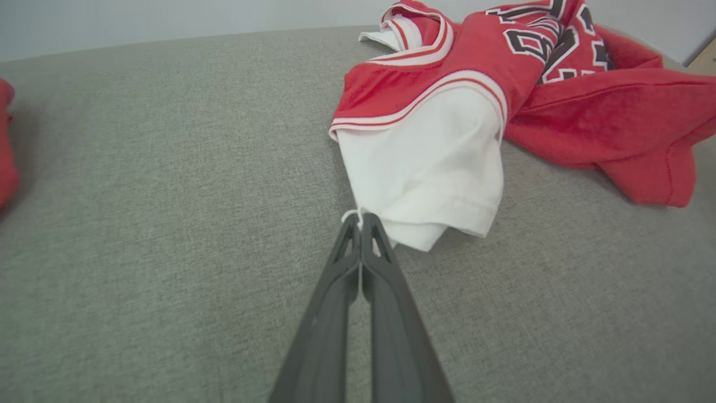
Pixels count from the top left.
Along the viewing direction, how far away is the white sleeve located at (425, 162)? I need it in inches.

5.0

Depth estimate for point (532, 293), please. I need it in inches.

5.4

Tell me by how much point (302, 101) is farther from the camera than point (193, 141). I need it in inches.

1.3

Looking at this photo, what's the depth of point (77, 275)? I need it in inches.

4.8

